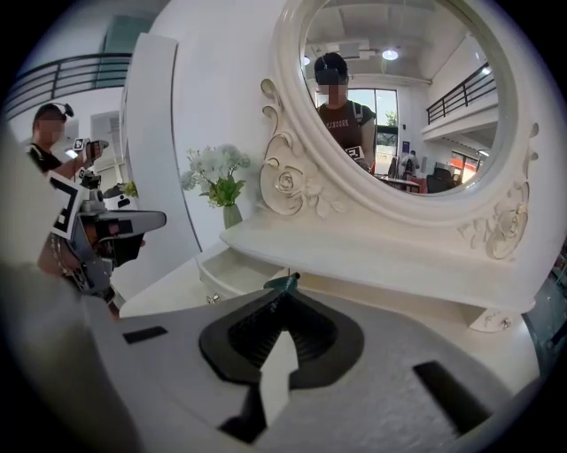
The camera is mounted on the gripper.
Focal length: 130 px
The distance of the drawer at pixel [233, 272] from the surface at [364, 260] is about 26.2 centimeters.
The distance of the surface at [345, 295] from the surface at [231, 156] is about 36.7 centimeters.
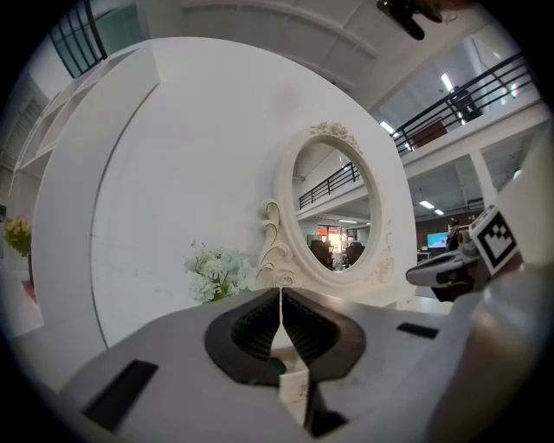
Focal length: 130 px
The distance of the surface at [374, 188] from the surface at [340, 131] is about 31.7 centimeters.
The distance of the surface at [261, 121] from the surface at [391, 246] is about 84.0 centimeters.
